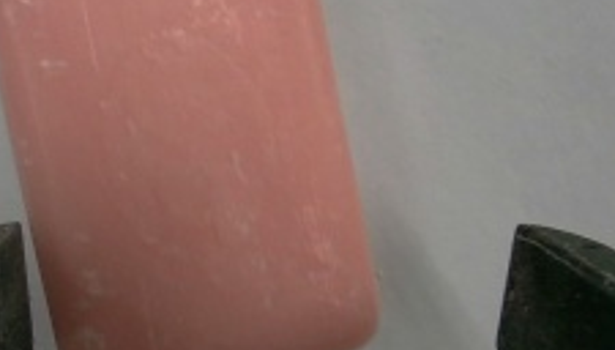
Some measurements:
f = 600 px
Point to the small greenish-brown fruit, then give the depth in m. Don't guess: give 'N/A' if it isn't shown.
N/A
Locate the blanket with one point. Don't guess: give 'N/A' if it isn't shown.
N/A
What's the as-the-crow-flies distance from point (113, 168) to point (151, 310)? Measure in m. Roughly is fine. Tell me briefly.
~0.02m
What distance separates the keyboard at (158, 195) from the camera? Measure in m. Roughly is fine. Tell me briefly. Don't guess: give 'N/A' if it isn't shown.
N/A
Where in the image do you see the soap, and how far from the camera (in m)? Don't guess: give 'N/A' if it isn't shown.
(179, 143), 0.09m
